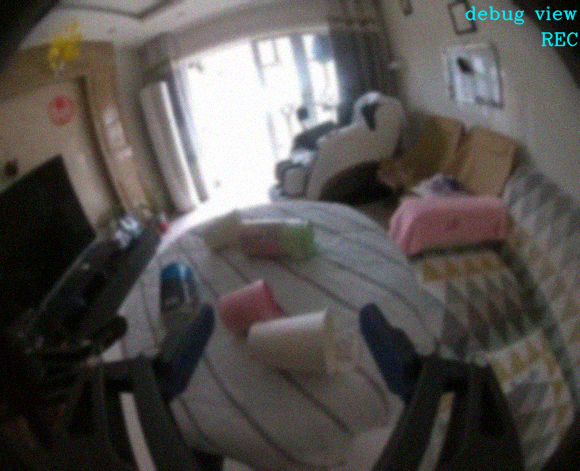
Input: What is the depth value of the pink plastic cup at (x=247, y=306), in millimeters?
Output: 266
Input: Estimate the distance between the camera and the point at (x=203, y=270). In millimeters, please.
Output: 420
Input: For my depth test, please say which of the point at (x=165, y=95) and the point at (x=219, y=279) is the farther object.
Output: point at (x=165, y=95)
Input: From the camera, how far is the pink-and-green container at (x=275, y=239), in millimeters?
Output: 380
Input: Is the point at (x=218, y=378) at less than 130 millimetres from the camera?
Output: No.
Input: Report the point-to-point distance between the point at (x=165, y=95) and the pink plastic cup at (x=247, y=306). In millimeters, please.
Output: 2801
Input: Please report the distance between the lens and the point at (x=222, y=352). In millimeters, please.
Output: 267
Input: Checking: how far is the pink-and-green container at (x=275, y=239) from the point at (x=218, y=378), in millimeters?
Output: 237
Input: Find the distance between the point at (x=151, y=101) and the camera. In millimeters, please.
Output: 1788
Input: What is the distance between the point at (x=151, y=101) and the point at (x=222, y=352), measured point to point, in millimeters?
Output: 2761
